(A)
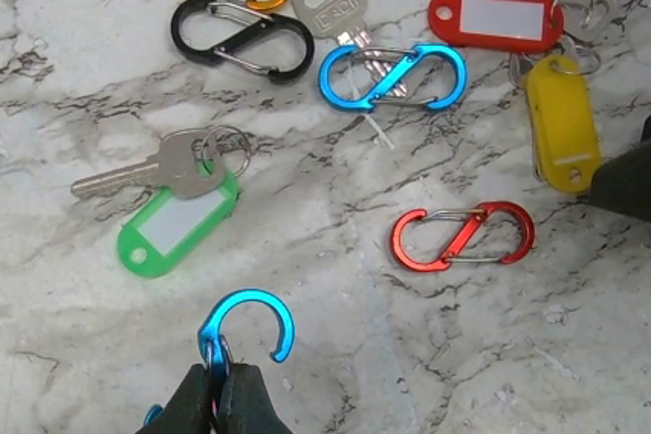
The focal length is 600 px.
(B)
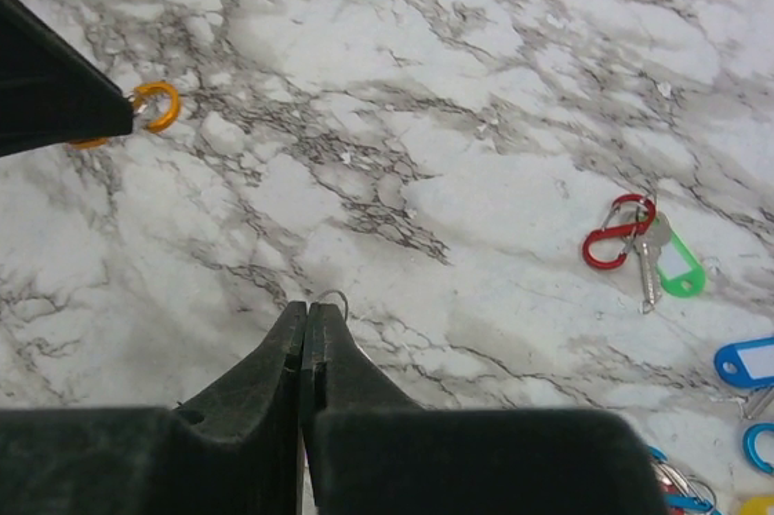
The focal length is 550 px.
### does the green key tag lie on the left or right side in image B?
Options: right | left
right

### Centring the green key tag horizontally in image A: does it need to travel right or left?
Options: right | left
right

